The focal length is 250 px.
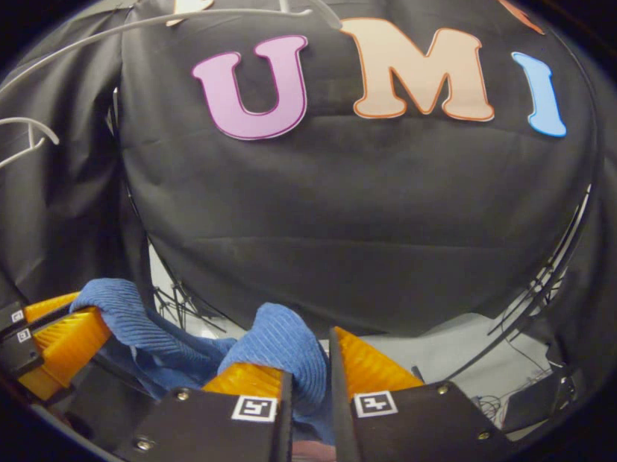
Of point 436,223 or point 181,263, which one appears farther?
point 181,263

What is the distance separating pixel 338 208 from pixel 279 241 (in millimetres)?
204

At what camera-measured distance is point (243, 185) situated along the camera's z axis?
0.60 meters

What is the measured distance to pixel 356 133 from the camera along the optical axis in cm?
48.0

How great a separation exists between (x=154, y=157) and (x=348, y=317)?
36.30 inches

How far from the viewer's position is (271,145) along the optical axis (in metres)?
0.53

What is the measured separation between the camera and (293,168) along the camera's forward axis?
0.56 metres

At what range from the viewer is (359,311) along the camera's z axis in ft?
2.67

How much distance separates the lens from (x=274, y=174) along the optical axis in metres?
0.57

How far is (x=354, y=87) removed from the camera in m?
0.42

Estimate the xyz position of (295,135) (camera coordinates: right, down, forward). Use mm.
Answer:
(-28, -249, 509)

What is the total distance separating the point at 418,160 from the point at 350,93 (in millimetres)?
228

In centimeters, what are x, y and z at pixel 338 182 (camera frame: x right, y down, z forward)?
(7.1, -13.2, 55.2)

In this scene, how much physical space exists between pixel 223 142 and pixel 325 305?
0.68 meters

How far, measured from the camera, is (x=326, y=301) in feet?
2.61

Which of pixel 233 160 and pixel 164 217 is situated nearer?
pixel 233 160

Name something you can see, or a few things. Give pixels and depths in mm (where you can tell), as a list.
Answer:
- blue garment [281, 346]: 109 mm
- hanger [199, 13]

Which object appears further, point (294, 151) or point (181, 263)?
point (181, 263)
